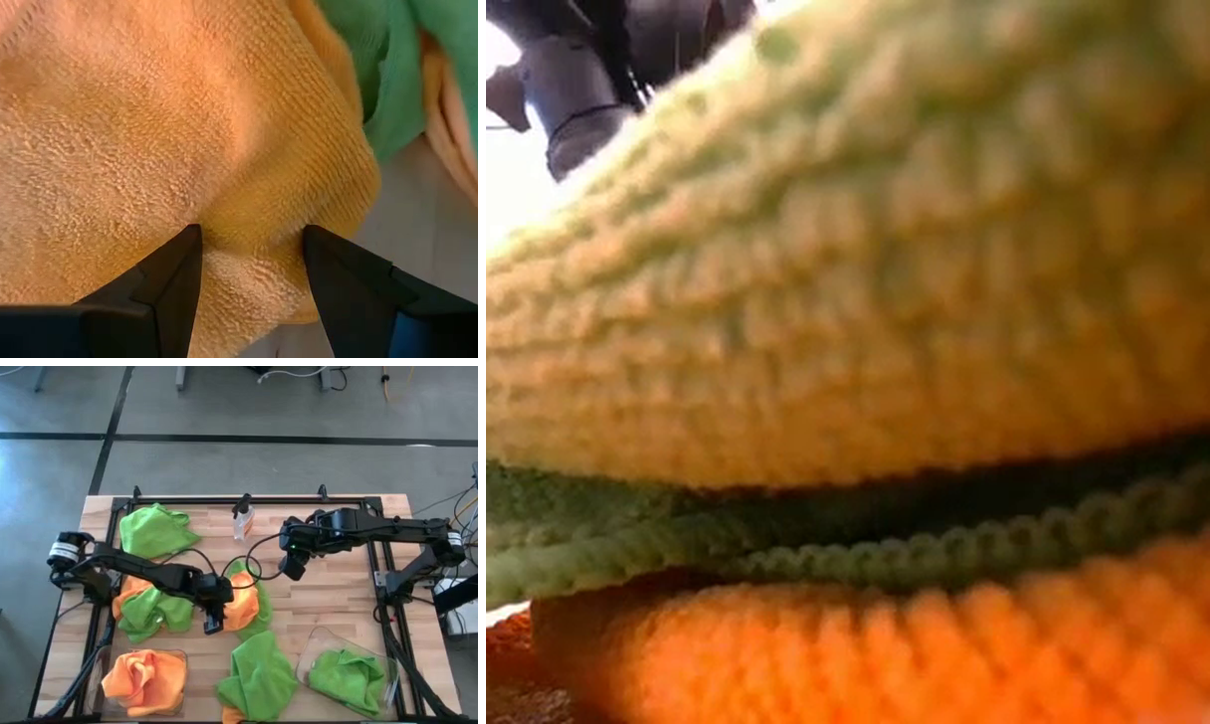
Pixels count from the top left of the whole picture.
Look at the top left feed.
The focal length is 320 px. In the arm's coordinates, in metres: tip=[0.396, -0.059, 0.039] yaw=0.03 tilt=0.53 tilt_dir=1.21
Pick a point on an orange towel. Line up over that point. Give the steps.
Orange towel: pixel (133, 149)
Spot straight below the gripper: (254, 238)
Error right in the picture ≈ -0.040 m
Error up in the picture ≈ 0.027 m
Picture right, in the arm's axes = (cos(yaw), sin(yaw)) = (cos(0.03), sin(0.03)) = (1.000, 0.030)
Picture up, in the arm's axes = (-sin(yaw), cos(yaw)) = (-0.030, 1.000)
Move = error right × picture right + error up × picture up = -0.040 × (1.000, 0.030) + 0.027 × (-0.030, 1.000) = (-0.041, 0.026) m
Target = tip + move = (0.396, -0.059) + (-0.041, 0.026) = (0.355, -0.033) m
Distance to move = √((-0.041)² + 0.026²) = 0.049 m
Lined up before moving (within 0.02 m)? 0.049 ≥ 0.02, so no
